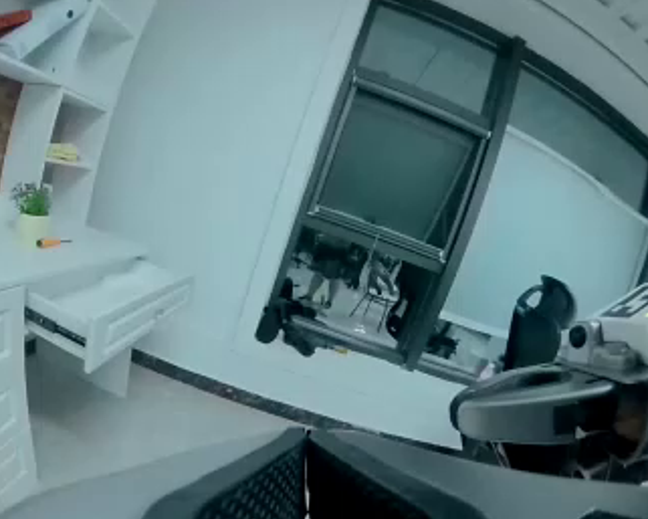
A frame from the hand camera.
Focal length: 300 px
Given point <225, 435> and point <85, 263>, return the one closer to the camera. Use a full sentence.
Looking at point <225, 435> and point <85, 263>, what sits nearer the lens is point <85, 263>.
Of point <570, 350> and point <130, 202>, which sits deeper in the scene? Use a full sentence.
Between point <570, 350> and point <130, 202>, the greater distance from the camera belongs to point <130, 202>.
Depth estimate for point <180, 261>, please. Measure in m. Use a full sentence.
The distance between the camera and point <180, 261> comes out to 1.41 m.
